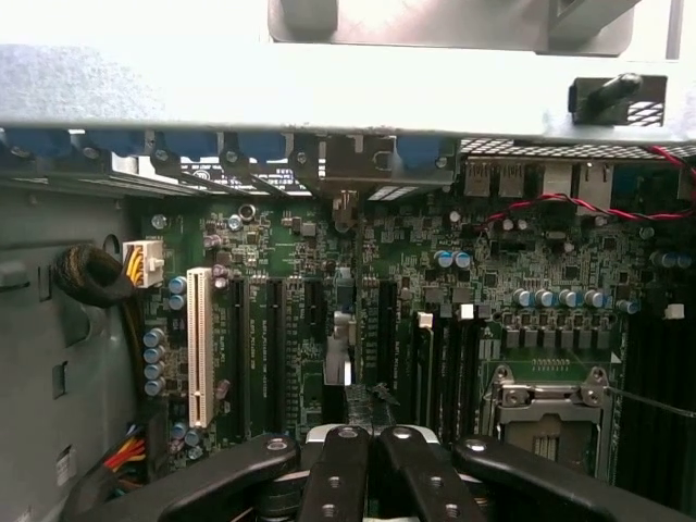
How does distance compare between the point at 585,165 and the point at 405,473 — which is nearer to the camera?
the point at 405,473

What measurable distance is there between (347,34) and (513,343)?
19.8cm

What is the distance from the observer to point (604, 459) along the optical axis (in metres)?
0.250

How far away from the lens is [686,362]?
0.244 m

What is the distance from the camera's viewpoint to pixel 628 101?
85 millimetres

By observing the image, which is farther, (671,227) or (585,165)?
(671,227)

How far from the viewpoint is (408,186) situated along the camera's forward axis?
139mm

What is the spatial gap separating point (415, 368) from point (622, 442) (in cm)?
13.3

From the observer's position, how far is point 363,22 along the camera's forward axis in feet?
0.788

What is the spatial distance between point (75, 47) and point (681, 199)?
283mm

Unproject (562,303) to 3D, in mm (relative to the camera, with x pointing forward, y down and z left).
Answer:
(241, 21, -122)

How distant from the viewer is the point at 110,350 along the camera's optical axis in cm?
22.0

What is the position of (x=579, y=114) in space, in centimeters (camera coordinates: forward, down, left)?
(8.5, -3.0, -4.6)

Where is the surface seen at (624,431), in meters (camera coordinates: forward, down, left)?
(0.248, 0.097, -0.163)

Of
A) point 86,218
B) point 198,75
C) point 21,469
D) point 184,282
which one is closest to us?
point 198,75

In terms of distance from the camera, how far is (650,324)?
242 mm

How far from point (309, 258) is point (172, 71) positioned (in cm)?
15.9

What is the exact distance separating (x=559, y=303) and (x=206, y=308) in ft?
0.642

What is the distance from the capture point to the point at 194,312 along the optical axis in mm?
226

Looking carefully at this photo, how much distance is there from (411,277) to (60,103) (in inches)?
7.30

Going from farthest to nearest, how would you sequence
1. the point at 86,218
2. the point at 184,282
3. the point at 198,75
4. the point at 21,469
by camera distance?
the point at 184,282, the point at 86,218, the point at 21,469, the point at 198,75

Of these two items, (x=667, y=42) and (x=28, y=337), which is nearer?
(x=28, y=337)

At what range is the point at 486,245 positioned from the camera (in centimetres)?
23.7
